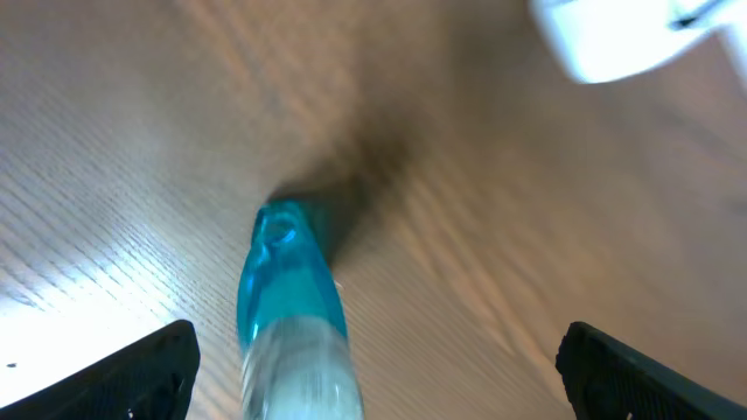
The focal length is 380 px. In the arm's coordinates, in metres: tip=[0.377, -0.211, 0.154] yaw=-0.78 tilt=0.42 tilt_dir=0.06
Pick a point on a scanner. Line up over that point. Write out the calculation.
Scanner: pixel (618, 42)
Going straight down, the gripper lands at: (306, 227)
Gap right in the image ~ 0.204 m
Gap up in the image ~ 0.123 m
Image right, in the arm's axes = (cos(yaw), sin(yaw)) = (cos(-0.78), sin(-0.78)) = (0.711, -0.703)
Image up, in the arm's axes = (-sin(yaw), cos(yaw)) = (0.703, 0.711)
Move = gap right * image right + gap up * image up = 0.204 * (0.711, -0.703) + 0.123 * (0.703, 0.711) = (0.232, -0.056) m
Target = tip + move = (0.377, -0.211) + (0.232, -0.056) = (0.609, -0.267) m
Distance to move = sqrt(0.232**2 + (-0.056)**2) = 0.239 m
Lined up before the move (within 0.02 m)? 0.239 >= 0.02, so no
